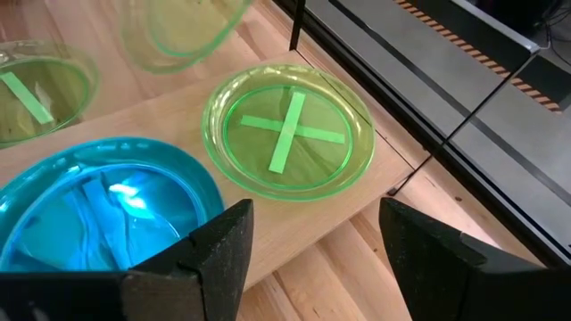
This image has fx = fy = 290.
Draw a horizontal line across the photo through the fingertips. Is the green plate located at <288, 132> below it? nope
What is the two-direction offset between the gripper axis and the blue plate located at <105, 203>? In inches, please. 6.0in left; 2.0in down
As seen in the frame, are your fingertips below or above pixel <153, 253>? above
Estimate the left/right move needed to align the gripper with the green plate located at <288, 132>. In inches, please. 0.5in left
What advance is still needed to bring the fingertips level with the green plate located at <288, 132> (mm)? 174mm
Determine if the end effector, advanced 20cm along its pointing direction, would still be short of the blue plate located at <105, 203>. nope
